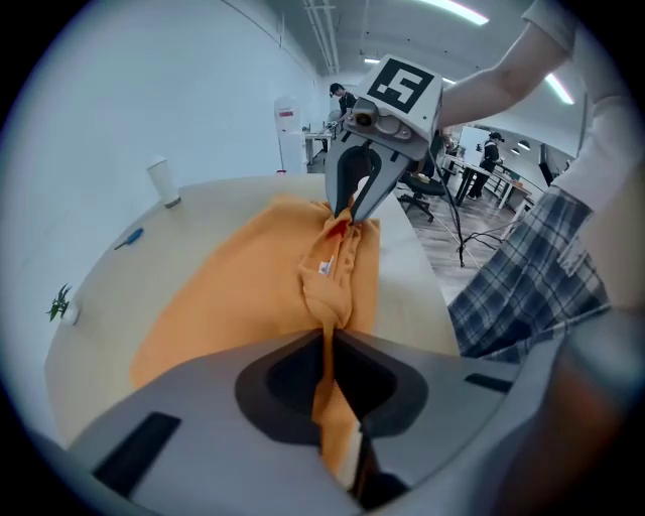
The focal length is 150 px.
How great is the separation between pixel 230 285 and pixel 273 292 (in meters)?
0.059

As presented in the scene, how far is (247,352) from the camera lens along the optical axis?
6.6 cm

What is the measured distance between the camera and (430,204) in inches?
80.53

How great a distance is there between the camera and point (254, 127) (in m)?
1.108

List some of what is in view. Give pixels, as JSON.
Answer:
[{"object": "raised ridge", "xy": [328, 273]}]

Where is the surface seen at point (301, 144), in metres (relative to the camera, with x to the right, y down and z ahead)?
(-0.305, -1.466, 1.717)

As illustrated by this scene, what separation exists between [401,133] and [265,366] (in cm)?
22.1

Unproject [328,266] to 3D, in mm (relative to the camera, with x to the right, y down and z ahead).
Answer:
(3, 10, 155)

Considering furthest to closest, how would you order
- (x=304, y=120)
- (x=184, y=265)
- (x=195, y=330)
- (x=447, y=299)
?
(x=304, y=120) > (x=447, y=299) > (x=184, y=265) > (x=195, y=330)

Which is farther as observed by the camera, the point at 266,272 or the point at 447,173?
the point at 447,173

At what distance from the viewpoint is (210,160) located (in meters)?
0.742

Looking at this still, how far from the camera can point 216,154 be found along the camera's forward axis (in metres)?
0.777

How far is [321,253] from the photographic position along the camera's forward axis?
16.2cm

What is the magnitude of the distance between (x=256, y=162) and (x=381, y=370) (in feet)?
5.588

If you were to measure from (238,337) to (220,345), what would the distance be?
0.023 metres

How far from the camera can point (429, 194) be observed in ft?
4.537

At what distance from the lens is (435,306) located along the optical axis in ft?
0.543

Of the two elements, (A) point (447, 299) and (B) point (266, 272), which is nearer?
(B) point (266, 272)
